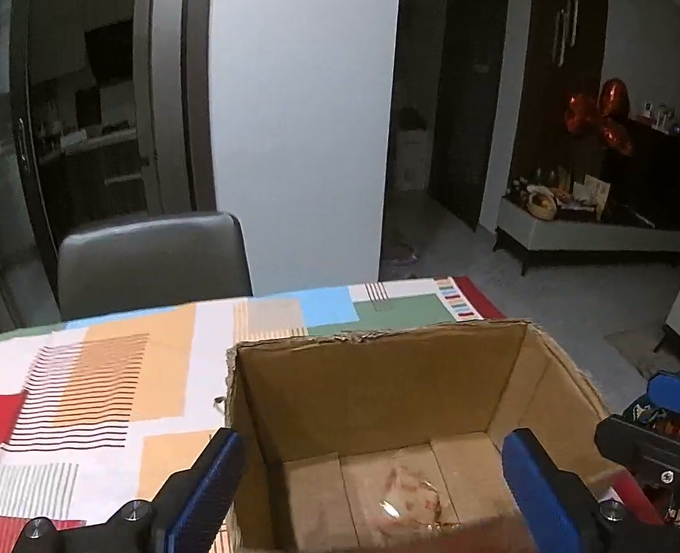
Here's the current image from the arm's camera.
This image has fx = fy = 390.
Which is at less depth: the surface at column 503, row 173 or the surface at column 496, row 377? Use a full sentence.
Between the surface at column 503, row 173 and the surface at column 496, row 377, the one that comes first in depth is the surface at column 496, row 377.
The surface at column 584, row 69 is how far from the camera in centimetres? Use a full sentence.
In this image, the depth of the surface at column 584, row 69 is roughly 190 centimetres.
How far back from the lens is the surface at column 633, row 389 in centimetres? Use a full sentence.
Measured from the camera, the surface at column 633, row 389 is 133 centimetres away.
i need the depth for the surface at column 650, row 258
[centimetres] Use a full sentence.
The depth of the surface at column 650, row 258 is 256 centimetres.
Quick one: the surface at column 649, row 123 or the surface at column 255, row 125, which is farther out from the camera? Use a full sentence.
Between the surface at column 649, row 123 and the surface at column 255, row 125, the one that lies farther from the camera is the surface at column 649, row 123.
